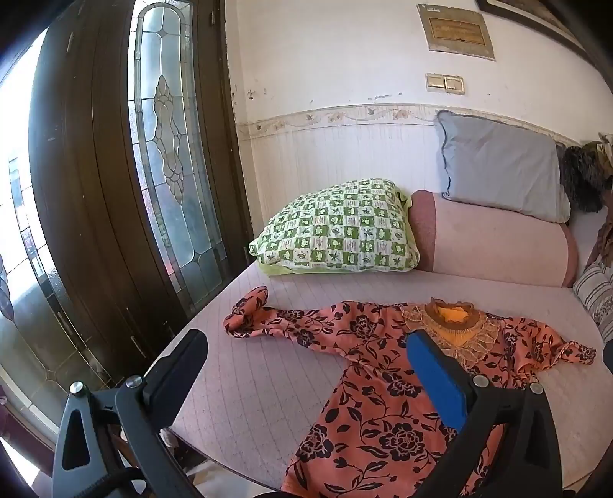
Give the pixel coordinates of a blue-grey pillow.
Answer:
(498, 165)

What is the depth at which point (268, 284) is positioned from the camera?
0.753 m

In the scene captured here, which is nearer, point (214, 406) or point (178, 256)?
point (214, 406)

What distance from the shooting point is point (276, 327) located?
0.546m

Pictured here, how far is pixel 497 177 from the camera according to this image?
64.1cm

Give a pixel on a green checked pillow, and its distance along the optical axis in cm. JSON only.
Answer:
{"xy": [337, 230], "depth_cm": 71.2}

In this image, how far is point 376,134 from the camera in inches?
35.94

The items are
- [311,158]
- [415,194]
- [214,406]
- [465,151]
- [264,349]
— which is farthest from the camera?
[311,158]

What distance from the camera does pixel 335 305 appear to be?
23.19 inches

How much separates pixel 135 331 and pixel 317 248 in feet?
2.531

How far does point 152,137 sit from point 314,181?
2.645ft

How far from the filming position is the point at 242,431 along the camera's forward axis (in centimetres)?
32.8

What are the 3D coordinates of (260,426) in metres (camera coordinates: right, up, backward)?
(-0.080, -0.288, -0.340)

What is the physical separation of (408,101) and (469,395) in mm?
1116

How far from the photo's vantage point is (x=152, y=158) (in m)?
0.718

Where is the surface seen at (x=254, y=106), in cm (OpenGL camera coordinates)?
(-28.0, 86.8, -106.7)

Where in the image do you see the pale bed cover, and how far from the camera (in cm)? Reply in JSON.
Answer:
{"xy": [268, 383], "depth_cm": 42.5}

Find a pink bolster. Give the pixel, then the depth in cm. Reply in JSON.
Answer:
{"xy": [494, 241], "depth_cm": 63.7}

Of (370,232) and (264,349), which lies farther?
(370,232)

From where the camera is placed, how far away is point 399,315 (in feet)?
1.792

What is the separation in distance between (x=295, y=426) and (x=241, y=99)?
4.711 ft
